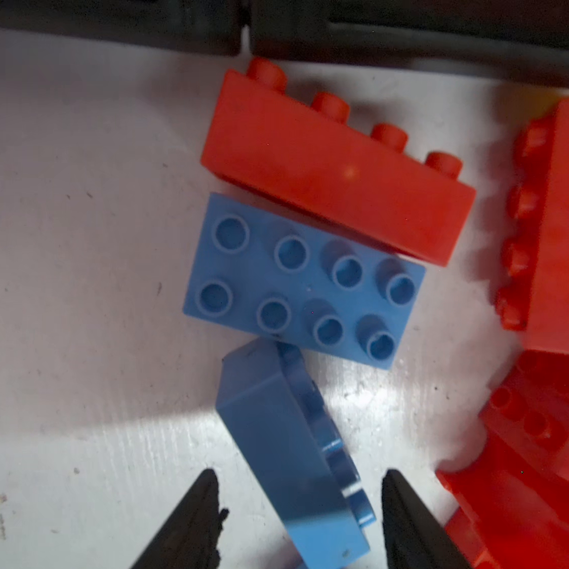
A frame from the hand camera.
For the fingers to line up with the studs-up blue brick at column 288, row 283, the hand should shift 0.003m to the left.
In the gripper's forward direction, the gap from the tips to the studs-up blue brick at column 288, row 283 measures 0.024m.
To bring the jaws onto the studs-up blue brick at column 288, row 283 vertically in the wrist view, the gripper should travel 0.049m up.
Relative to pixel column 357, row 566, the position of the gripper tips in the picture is higher.
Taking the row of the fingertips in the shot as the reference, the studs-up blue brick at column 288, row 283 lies above it.
